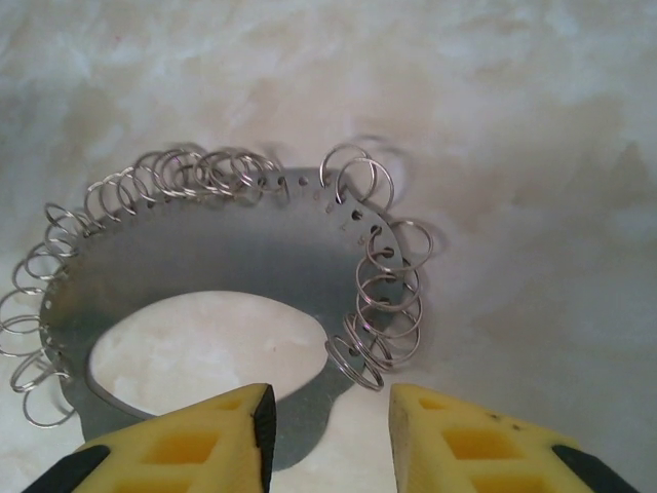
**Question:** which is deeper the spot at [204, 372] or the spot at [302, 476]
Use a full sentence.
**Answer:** Seen from the camera, of the spot at [204, 372] and the spot at [302, 476] the further one is the spot at [204, 372].

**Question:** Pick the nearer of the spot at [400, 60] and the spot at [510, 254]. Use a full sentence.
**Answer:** Between the spot at [400, 60] and the spot at [510, 254], the one that comes first in depth is the spot at [510, 254].

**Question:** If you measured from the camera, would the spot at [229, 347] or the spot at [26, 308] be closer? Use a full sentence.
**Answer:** Out of the spot at [229, 347] and the spot at [26, 308], closest to the camera is the spot at [229, 347].

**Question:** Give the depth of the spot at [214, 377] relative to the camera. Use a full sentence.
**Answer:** From the viewpoint of this photo, the spot at [214, 377] is 158 millimetres away.

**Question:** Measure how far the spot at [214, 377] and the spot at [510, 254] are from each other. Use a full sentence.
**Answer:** The spot at [510, 254] lies at a distance from the spot at [214, 377] of about 118 millimetres.

